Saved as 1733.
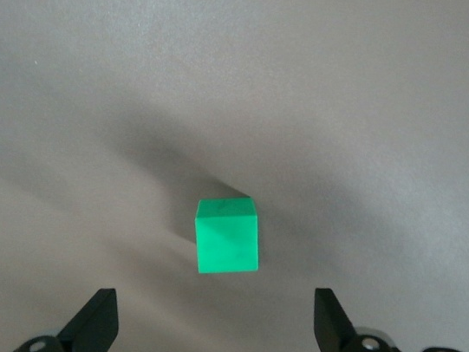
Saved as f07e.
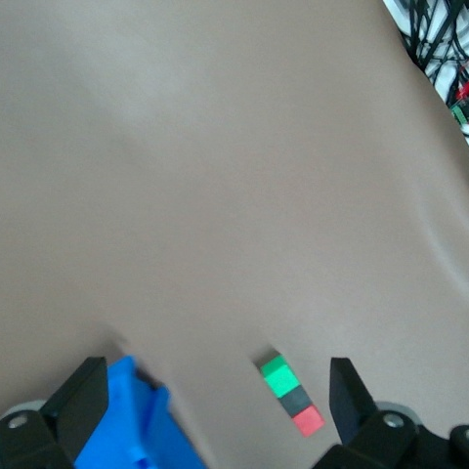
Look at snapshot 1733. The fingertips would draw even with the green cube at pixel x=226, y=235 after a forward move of 0.017 metres.
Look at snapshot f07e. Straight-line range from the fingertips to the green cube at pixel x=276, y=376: 0.393 metres.
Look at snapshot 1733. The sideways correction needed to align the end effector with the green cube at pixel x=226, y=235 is 0.005 metres to the right.
